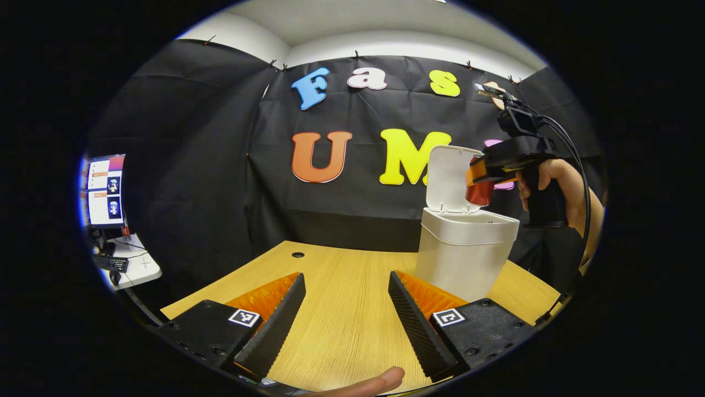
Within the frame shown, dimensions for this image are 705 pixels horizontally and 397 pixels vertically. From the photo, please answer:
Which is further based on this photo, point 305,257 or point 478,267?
point 305,257

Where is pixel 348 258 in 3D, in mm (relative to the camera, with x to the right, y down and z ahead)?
(-12, 260, 679)

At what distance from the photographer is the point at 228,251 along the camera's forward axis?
685mm

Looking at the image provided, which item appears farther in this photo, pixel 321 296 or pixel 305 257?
pixel 305 257

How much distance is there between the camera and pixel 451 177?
0.406 m

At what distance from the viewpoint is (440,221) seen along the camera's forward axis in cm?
28.6

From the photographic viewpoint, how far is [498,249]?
233mm

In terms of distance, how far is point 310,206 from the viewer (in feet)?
2.583

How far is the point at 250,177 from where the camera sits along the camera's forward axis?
2.573 ft

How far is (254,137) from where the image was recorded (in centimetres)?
77.2

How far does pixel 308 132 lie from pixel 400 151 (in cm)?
45.1

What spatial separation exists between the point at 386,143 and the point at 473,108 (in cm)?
59.0

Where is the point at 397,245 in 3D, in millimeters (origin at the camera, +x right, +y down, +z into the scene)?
(215, 231, 782)

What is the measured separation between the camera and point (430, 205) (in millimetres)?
428

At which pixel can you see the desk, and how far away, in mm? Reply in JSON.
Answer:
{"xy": [341, 286], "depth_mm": 457}

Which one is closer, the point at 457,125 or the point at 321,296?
the point at 321,296

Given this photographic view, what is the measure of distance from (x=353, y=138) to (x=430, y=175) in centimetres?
48.0

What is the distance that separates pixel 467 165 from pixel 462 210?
141 millimetres
